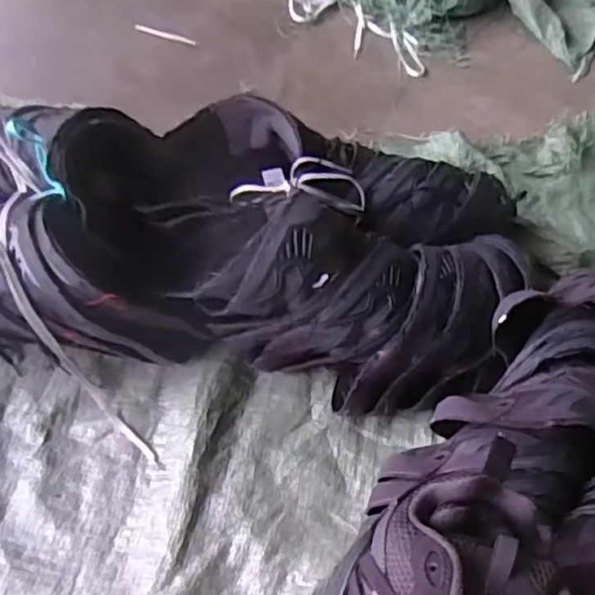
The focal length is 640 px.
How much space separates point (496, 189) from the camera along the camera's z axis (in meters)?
0.88

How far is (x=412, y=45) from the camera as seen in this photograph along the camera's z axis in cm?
124.3

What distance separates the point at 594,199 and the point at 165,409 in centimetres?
71.7

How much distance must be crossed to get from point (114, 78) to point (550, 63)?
73.3 centimetres

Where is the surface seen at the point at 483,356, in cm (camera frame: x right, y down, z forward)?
(22.8, 7.2, 75.7)

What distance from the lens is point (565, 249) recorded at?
3.048ft

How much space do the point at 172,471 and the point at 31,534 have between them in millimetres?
179

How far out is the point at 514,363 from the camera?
2.391ft

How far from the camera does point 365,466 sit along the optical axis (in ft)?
2.60

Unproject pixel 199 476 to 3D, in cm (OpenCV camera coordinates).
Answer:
(-11.7, 22.6, 79.4)

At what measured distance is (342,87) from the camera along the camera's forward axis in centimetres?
119.2

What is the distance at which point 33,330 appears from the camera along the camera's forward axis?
2.626 ft

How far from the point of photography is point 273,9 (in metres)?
1.32

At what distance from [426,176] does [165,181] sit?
32.6cm

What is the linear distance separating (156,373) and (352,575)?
610 millimetres

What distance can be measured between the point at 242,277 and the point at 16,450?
0.39m

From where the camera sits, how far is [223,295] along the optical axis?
0.75 meters

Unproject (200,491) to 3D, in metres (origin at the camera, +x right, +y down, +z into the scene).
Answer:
(-0.116, 0.242, 0.785)
